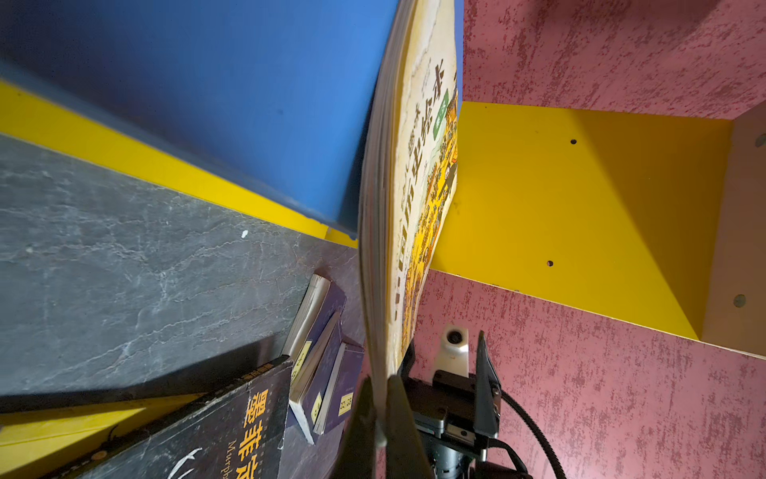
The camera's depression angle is 18°.
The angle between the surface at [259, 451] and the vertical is 82°.
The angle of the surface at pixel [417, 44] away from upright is 83°.
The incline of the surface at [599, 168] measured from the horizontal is 89°.
